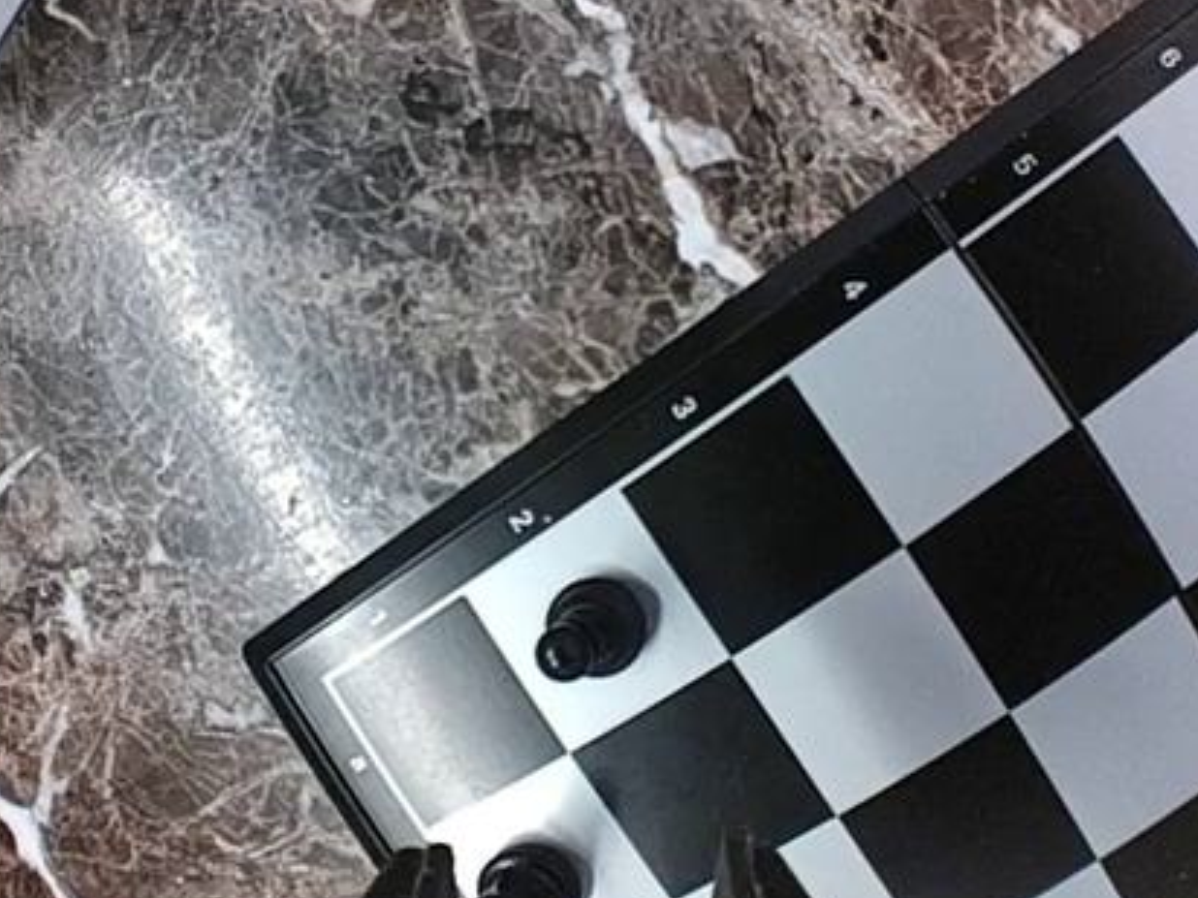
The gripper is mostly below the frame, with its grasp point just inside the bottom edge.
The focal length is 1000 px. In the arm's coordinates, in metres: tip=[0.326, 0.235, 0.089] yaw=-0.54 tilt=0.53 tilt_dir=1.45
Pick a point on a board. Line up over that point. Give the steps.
Board: at (1077, 536)
Where the gripper would land: (672, 727)
Gap right in the image ~ 0.062 m
Gap up in the image ~ 0.030 m
Image right, in the arm's axes = (cos(yaw), sin(yaw)) = (cos(-0.54), sin(-0.54)) = (0.858, -0.514)
Image up, in the arm's axes = (-sin(yaw), cos(yaw)) = (0.514, 0.858)
Move = gap right * image right + gap up * image up = 0.062 * (0.858, -0.514) + 0.030 * (0.514, 0.858) = (0.069, -0.006) m
Goal = tip + move = (0.326, 0.235) + (0.069, -0.006) = (0.395, 0.229) m
Length of the move = sqrt(0.069**2 + (-0.006)**2) = 0.069 m
Lined up already (within 0.02 m)? 0.069 >= 0.02, so no
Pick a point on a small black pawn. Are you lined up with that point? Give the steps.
Small black pawn: at (591, 632)
Where the gripper would land: (672, 727)
Gap right in the image ~ -0.010 m
Gap up in the image ~ 0.017 m
Image right, in the arm's axes = (cos(yaw), sin(yaw)) = (cos(-0.54), sin(-0.54)) = (0.858, -0.514)
Image up, in the arm's axes = (-sin(yaw), cos(yaw)) = (0.514, 0.858)
Move = gap right * image right + gap up * image up = -0.010 * (0.858, -0.514) + 0.017 * (0.514, 0.858) = (0.000, 0.020) m
Goal = tip + move = (0.326, 0.235) + (0.000, 0.020) = (0.326, 0.255) m
Length of the move = sqrt(0.000**2 + 0.020**2) = 0.02000 m
Lined up (within 0.02 m)? 0.02000 >= 0.02, so no
